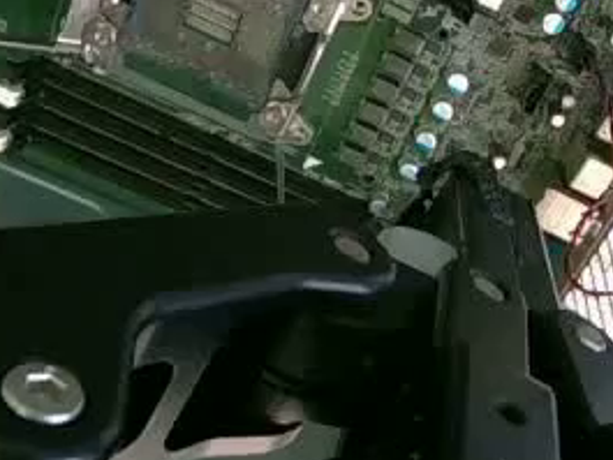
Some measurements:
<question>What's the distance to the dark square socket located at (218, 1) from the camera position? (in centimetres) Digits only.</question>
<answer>34.7</answer>
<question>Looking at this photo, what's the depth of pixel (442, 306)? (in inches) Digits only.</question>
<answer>4.4</answer>
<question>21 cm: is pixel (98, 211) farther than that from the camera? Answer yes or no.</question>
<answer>yes</answer>
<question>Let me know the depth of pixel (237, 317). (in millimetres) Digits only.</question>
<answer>100</answer>
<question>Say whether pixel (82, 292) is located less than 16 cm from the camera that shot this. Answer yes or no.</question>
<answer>yes</answer>
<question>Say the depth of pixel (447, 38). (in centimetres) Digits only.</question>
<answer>34.3</answer>
